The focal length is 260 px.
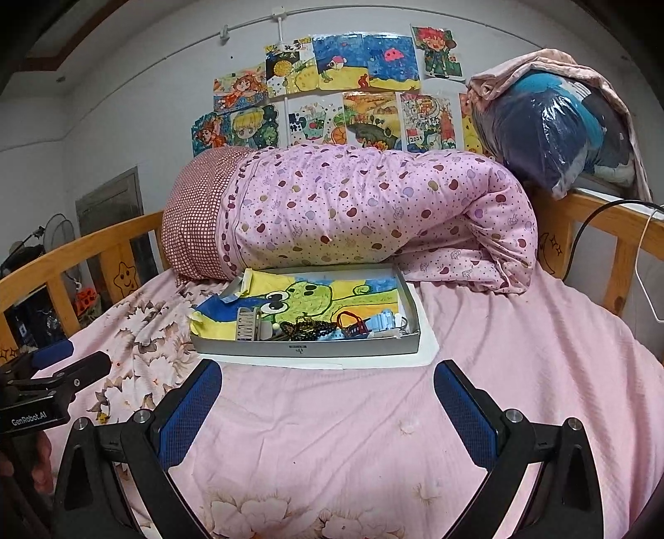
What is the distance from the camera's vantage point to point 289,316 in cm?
44.0

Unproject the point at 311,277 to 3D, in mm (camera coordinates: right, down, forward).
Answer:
(-33, -24, 552)

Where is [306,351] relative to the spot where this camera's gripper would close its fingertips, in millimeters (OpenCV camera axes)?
(-29, 48, 207)

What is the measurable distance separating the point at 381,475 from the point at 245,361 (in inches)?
9.62

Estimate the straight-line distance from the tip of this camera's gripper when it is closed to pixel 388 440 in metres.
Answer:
0.144

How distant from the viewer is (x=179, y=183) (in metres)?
0.619

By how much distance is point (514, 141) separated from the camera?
36.5 centimetres

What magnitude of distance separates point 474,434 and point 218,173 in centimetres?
70.0

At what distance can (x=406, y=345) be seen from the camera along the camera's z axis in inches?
12.54

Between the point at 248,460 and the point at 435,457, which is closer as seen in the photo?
the point at 435,457

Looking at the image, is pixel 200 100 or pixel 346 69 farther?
pixel 200 100

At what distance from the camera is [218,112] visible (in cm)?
99.5

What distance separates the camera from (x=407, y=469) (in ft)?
0.564

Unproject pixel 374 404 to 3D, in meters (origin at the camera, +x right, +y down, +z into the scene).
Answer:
(0.051, 0.124, 0.251)

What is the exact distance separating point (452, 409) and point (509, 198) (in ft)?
1.459

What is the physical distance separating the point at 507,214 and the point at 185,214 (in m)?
0.715

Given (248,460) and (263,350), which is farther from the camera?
(263,350)

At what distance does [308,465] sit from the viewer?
19.2cm

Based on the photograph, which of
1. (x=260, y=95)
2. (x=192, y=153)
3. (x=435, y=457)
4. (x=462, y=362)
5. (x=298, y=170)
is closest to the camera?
(x=435, y=457)

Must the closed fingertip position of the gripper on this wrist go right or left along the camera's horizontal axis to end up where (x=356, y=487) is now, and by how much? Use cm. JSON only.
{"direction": "right", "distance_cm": 2.3}

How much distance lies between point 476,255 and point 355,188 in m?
0.279

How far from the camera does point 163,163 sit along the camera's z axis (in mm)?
1120

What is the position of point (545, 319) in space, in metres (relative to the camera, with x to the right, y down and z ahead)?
(0.343, 0.047, 0.290)

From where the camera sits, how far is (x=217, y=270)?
1.885 ft

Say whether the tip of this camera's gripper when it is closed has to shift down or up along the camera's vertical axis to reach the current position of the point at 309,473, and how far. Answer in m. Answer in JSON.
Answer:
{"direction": "down", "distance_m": 0.129}

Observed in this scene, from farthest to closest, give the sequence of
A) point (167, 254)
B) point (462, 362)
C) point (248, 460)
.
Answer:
point (167, 254)
point (462, 362)
point (248, 460)

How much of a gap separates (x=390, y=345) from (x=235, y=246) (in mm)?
379
